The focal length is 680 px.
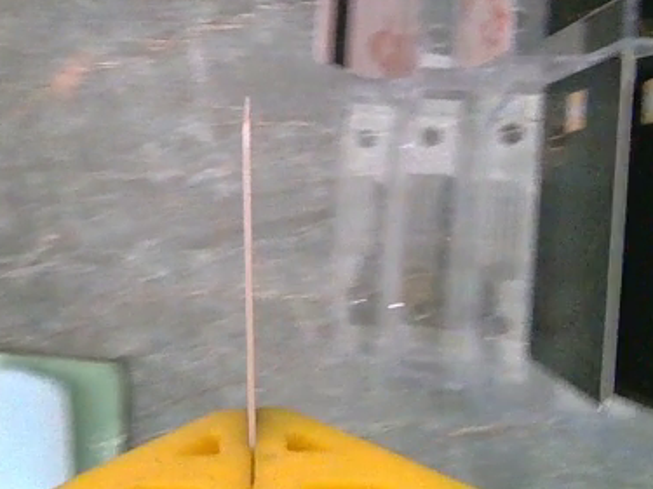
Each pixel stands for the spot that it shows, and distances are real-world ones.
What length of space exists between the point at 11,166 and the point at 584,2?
240mm

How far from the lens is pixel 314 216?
0.278 m

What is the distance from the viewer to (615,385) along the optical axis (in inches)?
7.26

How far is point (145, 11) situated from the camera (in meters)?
0.282

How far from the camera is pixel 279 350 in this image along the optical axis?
11.14 inches

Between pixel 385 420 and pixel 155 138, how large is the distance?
0.490 feet

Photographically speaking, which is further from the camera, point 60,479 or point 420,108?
point 60,479

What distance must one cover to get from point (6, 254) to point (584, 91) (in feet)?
0.804

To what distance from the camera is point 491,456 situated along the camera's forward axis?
27.5cm

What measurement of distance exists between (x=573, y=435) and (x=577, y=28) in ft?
0.500

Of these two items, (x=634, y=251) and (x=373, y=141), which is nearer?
(x=634, y=251)

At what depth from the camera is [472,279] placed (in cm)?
26.9

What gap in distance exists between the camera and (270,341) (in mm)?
283

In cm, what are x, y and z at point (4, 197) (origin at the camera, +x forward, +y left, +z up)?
(29.6, 14.7, 2.1)

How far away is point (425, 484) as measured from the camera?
0.073 meters

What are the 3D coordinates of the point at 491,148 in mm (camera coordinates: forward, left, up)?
(262, -61, 36)

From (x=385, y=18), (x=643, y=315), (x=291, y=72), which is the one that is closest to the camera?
(x=643, y=315)

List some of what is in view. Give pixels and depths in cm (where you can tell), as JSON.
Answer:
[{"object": "card holder", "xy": [437, 181], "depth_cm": 26.8}, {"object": "credit cards", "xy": [248, 268]}, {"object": "clear stand", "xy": [437, 120]}]
